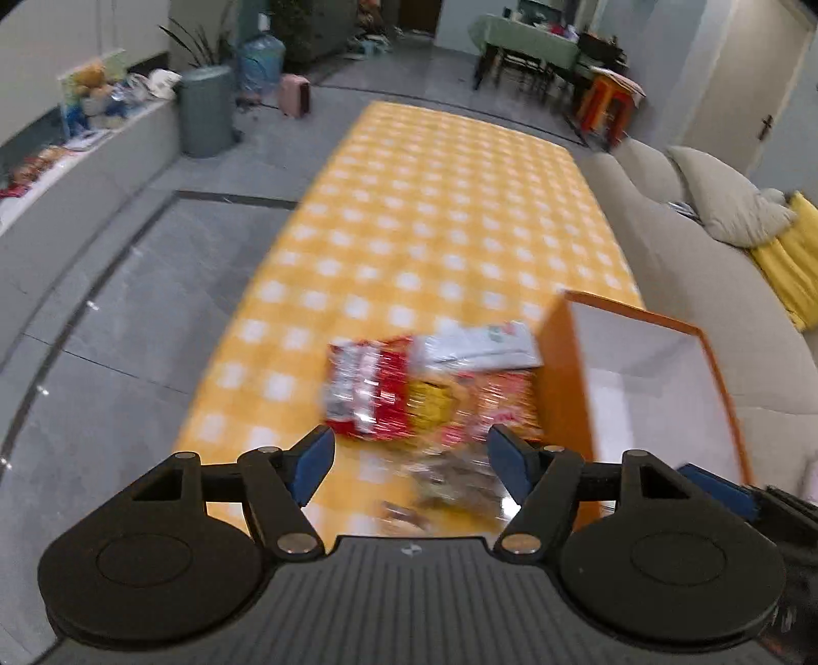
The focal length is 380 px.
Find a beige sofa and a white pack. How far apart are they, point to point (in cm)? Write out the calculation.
Beige sofa: at (690, 246), depth: about 77.7 cm
White pack: at (481, 343), depth: about 40.0 cm
Offset in the image plane: about 70.3 cm
Depth offset = 77.7 - 40.0 = 37.7 cm
Straight-line distance = sqrt(offset in the image plane^2 + depth offset^2) = sqrt(70.3^2 + 37.7^2) = 79.8 cm
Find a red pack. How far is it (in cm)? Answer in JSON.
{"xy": [368, 394], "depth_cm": 33.5}
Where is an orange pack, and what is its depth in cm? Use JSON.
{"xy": [491, 404], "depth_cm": 35.1}
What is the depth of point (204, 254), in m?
1.021
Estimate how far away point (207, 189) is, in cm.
123.3
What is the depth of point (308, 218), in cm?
53.8
